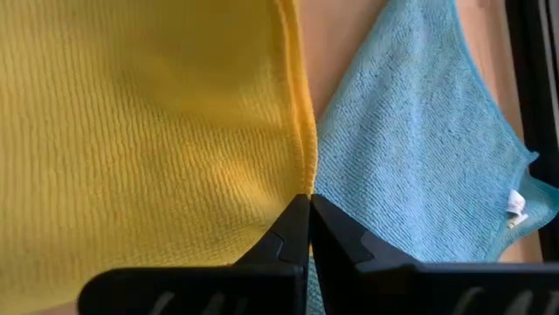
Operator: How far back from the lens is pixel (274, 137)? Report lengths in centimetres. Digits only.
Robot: 12.4
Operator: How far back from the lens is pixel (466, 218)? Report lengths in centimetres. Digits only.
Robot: 17.6
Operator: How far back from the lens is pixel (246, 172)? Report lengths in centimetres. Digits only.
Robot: 11.9
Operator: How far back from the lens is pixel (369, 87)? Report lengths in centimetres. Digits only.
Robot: 14.5
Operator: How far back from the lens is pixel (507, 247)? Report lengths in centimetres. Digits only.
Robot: 19.7
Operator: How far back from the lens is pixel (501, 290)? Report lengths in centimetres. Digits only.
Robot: 3.5
